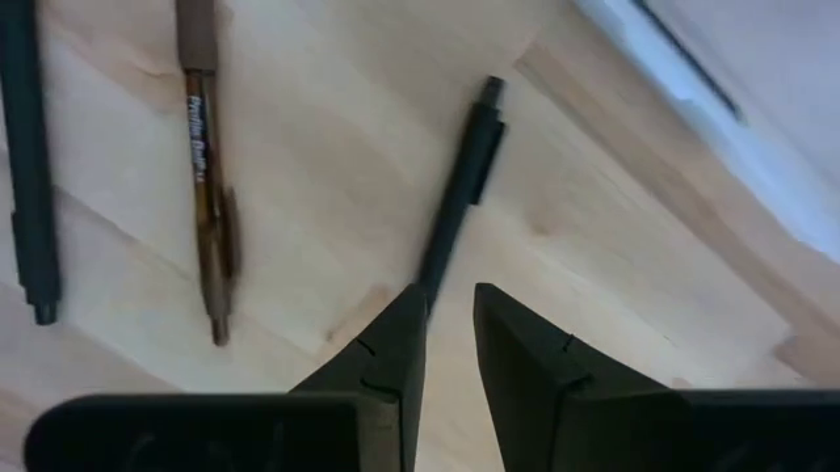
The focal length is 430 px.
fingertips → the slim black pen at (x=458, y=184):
0.05 meters.
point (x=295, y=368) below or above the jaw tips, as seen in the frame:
Below.
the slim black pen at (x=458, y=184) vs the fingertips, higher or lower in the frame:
Higher.
